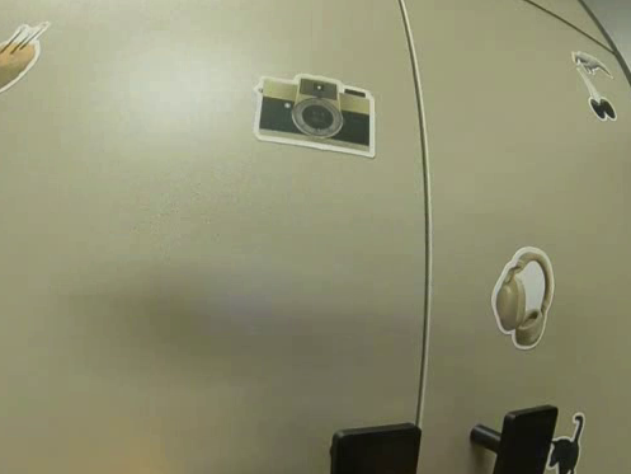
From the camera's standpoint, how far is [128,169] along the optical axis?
0.122 metres

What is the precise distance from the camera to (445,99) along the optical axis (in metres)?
0.165

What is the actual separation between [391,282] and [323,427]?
0.063 m

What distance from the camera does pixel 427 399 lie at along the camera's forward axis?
13.8 cm

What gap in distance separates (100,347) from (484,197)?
0.518ft

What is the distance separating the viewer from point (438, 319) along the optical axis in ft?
0.473

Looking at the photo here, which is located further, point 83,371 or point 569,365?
point 569,365

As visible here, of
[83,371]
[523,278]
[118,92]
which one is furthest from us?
[523,278]

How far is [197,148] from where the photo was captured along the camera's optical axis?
0.130 meters

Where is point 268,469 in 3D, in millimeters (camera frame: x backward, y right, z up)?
(-116, -16, -89)

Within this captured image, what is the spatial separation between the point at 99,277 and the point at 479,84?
0.187 metres

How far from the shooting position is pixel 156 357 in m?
0.113

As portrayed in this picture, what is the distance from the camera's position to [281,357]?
125 mm

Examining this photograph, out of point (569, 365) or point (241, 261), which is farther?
point (569, 365)

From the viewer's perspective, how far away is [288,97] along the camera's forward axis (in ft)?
0.471

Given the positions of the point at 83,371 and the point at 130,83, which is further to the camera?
the point at 130,83

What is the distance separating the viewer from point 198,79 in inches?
5.33

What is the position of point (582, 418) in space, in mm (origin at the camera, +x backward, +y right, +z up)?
(-166, 150, -100)

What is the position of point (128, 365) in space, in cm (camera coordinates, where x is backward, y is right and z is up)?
(-11.0, -5.9, -4.3)

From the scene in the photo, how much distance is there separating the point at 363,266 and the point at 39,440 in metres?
0.132

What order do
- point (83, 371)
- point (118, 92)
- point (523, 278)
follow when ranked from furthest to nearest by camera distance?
point (523, 278) > point (118, 92) > point (83, 371)

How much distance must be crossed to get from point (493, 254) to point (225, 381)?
0.119 metres

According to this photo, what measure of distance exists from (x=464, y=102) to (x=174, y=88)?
0.121 metres
